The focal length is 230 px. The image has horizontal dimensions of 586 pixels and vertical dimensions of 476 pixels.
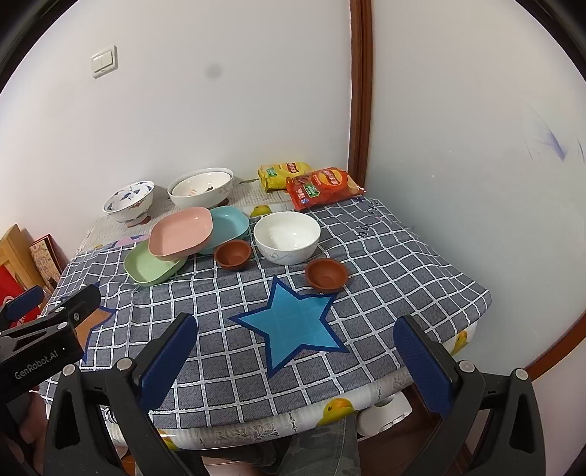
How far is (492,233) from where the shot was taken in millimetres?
357

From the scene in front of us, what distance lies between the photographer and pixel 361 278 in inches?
15.51

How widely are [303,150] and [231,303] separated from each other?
59.2cm

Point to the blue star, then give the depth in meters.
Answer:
(293, 324), 0.327 meters

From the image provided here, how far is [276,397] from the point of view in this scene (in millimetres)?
238

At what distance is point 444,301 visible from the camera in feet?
1.085

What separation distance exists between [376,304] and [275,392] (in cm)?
20.9

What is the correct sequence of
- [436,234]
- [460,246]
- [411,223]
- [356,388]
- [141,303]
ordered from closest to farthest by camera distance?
1. [356,388]
2. [141,303]
3. [460,246]
4. [436,234]
5. [411,223]

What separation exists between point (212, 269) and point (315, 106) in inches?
23.91

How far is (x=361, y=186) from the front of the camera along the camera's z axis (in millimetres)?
845

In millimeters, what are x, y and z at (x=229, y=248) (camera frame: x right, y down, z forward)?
(-124, 20, 440)

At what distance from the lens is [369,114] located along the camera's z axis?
0.678 metres

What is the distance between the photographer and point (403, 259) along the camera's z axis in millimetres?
423

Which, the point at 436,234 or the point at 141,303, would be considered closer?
the point at 141,303

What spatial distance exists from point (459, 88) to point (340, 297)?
1.715 feet

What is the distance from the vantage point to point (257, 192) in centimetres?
67.0

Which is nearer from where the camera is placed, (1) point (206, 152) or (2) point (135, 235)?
(2) point (135, 235)

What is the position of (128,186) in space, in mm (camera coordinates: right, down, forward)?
(-538, -178, 604)
